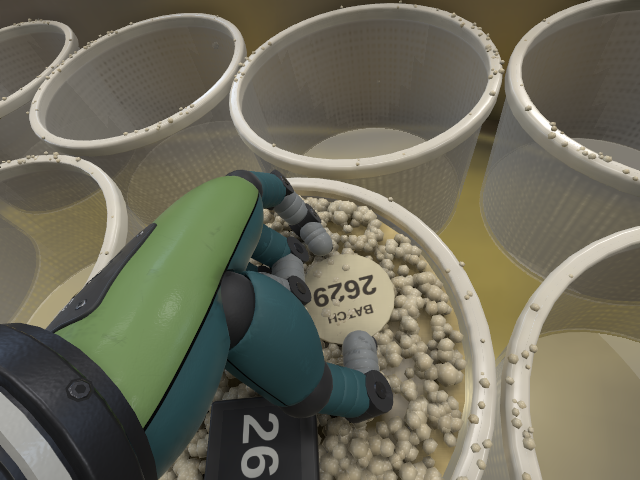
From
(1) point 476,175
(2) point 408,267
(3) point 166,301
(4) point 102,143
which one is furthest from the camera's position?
(1) point 476,175

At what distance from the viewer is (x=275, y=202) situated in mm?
173

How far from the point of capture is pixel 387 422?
16.1 cm

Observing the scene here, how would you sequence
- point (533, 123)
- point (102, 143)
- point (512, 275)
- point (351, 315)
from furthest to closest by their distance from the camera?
point (512, 275) > point (102, 143) > point (533, 123) > point (351, 315)

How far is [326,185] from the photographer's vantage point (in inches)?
9.24

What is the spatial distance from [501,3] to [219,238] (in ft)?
1.28

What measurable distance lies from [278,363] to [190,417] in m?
0.03

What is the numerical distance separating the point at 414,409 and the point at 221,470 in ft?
0.28

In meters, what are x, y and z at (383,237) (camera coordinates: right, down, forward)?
(0.038, -0.002, 0.215)

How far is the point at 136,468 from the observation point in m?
0.06

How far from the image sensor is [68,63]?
1.306 feet

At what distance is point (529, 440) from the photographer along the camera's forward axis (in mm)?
141

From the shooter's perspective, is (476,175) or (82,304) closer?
(82,304)

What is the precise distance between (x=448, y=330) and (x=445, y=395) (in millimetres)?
31

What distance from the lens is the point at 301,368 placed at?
10.9 cm

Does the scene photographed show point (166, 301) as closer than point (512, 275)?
Yes

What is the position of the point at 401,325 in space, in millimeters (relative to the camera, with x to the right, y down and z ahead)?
(41, 43, 180)

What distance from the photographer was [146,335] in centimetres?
7.4

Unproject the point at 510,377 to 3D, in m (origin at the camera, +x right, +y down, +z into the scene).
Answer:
(0.083, 0.060, 0.154)

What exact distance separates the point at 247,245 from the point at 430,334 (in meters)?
0.11

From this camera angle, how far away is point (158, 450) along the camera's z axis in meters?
0.07

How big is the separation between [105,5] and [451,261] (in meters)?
0.54

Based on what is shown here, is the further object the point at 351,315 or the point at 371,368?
the point at 351,315
